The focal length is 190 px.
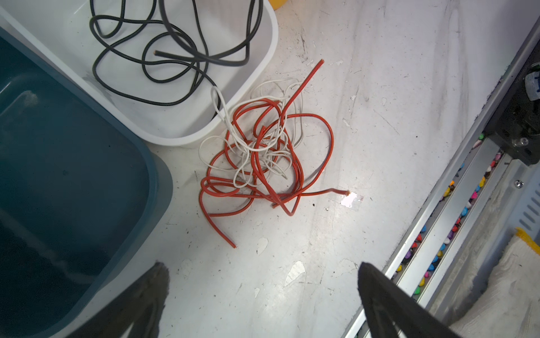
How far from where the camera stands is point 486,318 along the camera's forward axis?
0.20 metres

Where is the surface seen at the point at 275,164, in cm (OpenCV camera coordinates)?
(1.2, -0.2, 22.0)

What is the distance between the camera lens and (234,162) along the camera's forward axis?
0.726 ft

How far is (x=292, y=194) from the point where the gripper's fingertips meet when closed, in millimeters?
120

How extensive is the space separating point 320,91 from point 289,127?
60mm

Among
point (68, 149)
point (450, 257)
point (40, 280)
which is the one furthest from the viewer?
point (450, 257)

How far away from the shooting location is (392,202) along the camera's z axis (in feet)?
0.75

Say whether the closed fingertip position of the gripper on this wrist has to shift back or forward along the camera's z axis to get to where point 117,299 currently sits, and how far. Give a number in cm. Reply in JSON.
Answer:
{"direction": "back", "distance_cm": 2.7}

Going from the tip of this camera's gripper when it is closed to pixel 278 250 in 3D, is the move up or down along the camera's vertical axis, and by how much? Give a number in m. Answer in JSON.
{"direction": "down", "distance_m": 0.037}

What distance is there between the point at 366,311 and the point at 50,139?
320 millimetres

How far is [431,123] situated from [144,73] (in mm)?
358

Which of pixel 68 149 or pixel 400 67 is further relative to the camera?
pixel 400 67

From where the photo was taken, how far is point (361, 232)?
0.726 feet

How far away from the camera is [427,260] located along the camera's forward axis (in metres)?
0.23

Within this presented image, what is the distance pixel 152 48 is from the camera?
22.6cm

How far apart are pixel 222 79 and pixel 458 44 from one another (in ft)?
1.07

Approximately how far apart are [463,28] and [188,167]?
1.344 feet

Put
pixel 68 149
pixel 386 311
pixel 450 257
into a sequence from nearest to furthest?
pixel 386 311 < pixel 68 149 < pixel 450 257

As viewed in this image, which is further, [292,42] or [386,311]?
[292,42]

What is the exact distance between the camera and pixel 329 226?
0.22 meters

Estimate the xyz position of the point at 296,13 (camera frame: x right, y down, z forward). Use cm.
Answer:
(4.2, -18.8, 25.0)

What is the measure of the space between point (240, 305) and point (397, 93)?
0.30 meters

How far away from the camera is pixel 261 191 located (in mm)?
219

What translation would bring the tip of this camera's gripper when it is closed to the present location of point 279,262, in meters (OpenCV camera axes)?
(0.017, 0.049, 0.117)

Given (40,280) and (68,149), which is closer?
(40,280)

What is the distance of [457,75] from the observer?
255mm

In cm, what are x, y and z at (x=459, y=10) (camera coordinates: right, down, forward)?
(27.6, -20.6, 26.8)
